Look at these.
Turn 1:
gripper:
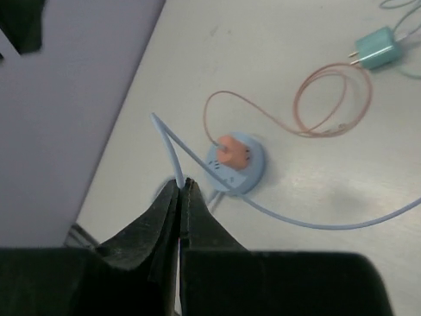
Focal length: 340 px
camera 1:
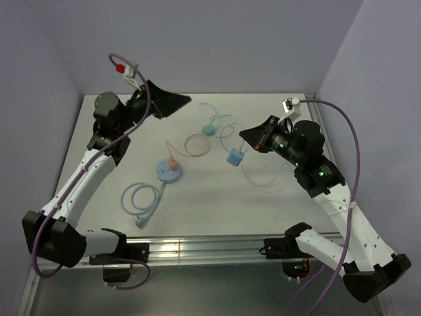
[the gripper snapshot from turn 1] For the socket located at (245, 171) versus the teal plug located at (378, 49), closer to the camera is the teal plug.
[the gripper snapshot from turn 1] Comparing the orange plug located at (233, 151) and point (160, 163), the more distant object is point (160, 163).
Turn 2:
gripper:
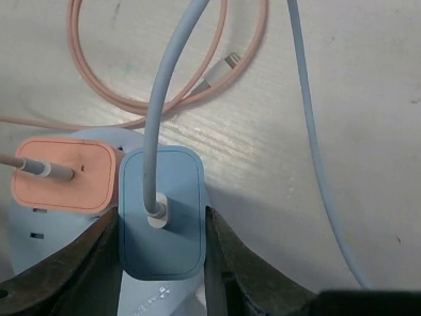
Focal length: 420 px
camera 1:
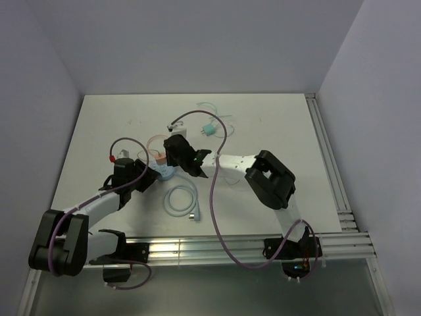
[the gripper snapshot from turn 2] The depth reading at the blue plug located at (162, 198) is thirteen centimetres.
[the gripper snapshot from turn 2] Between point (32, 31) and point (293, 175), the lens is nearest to point (293, 175).
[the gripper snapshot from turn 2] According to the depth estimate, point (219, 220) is thirteen centimetres from the camera.
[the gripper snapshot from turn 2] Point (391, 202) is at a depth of twenty centimetres.
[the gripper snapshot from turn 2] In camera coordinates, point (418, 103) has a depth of twenty centimetres.
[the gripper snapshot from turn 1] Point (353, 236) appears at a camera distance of forty-two centimetres.
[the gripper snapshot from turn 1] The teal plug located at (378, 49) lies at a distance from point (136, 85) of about sixty centimetres.
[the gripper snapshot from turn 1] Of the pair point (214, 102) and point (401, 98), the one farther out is point (214, 102).
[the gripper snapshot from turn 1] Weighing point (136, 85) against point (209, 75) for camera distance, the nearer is point (209, 75).
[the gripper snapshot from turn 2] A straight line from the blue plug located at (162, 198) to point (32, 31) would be seventeen centimetres long.
